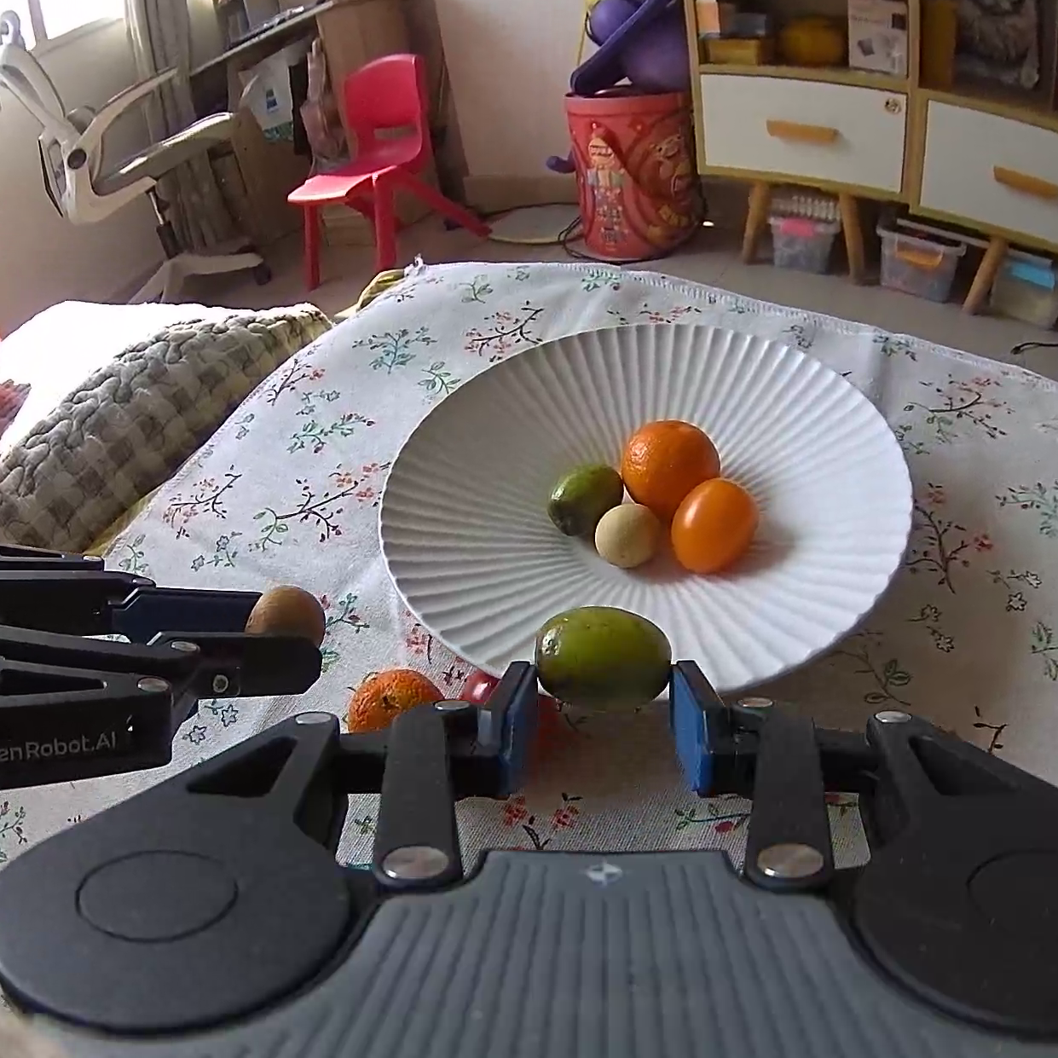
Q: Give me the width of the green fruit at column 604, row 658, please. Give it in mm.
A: Probably around 31 millimetres.
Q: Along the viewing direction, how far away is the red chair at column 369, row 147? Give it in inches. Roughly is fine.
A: 49 inches or so.
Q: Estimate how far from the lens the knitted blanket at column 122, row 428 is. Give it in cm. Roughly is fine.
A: That's 34 centimetres.
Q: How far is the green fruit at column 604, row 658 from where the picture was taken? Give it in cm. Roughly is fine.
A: I'd say 14 centimetres.
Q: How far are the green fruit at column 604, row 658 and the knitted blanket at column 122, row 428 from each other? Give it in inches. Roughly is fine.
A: It's about 16 inches.
